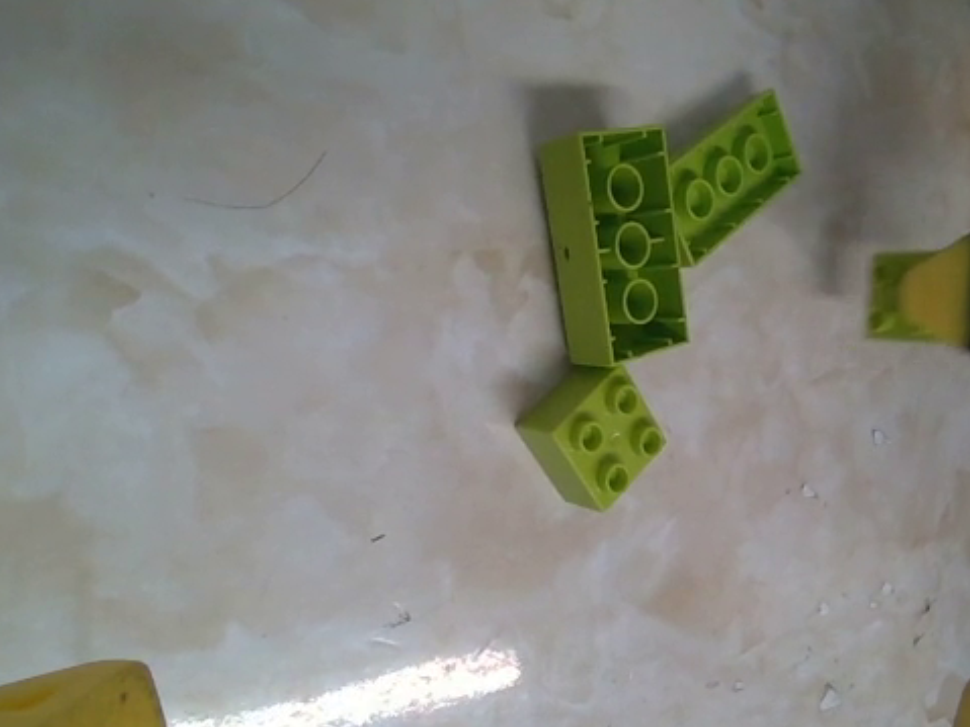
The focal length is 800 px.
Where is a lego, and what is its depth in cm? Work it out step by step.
Location: (590, 432)
Edge pixels: (549, 479), (636, 392)
Apparent size = sqrt((636 - 549)^2 + (479 - 392)^2) = 123 px
Physical size ≈ 3.7 cm
Depth = focal length * physical size / apparent size = 800 * 3.7 / 123 = 24.1 cm
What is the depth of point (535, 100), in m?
0.23
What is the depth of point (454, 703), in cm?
23.2
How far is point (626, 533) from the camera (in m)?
0.27
